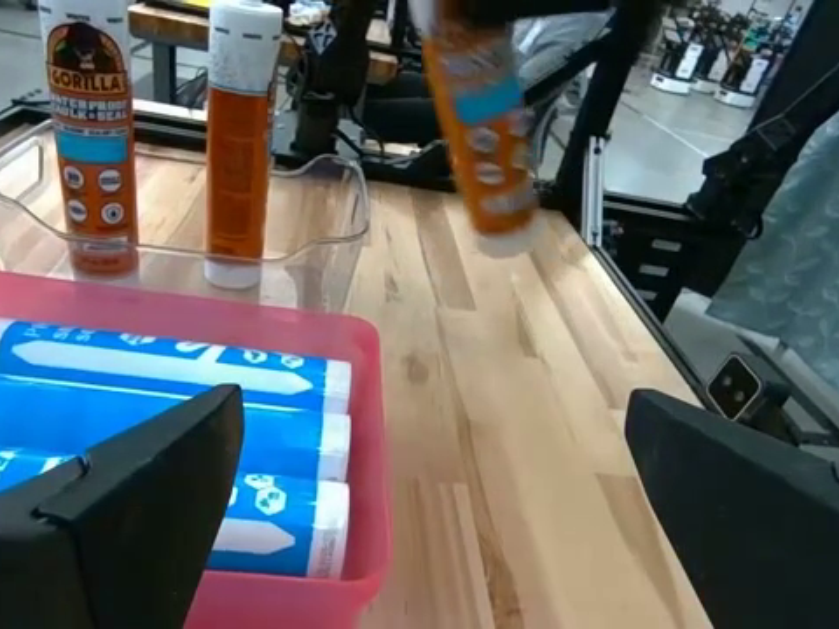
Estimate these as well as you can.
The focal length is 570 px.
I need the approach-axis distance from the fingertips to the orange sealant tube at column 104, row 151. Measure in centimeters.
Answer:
29 cm
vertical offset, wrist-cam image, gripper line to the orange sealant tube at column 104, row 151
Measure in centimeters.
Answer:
up 3 cm
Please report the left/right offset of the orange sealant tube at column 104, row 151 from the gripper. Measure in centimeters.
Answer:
left 21 cm
